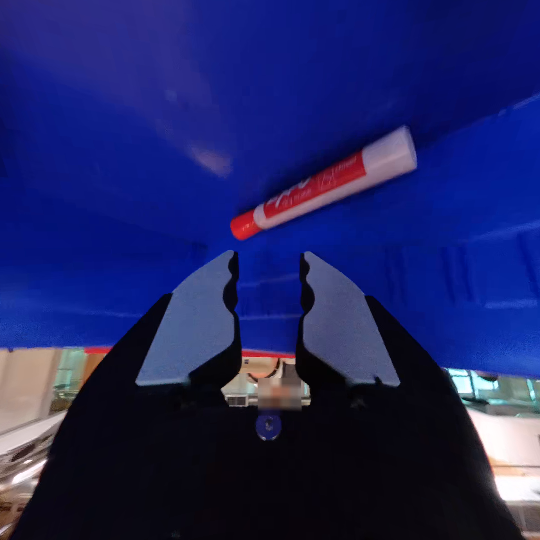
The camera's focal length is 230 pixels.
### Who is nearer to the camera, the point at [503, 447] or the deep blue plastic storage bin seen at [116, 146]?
Pretty sure it's the deep blue plastic storage bin seen at [116, 146].

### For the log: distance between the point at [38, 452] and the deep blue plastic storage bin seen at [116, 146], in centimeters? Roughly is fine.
roughly 514 centimeters

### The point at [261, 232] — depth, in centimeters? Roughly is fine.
17 centimeters or so.

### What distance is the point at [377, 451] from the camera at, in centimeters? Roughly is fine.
Looks like 5 centimeters.

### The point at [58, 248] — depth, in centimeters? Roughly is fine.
Roughly 16 centimeters from the viewpoint.

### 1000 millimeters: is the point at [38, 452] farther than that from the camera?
yes

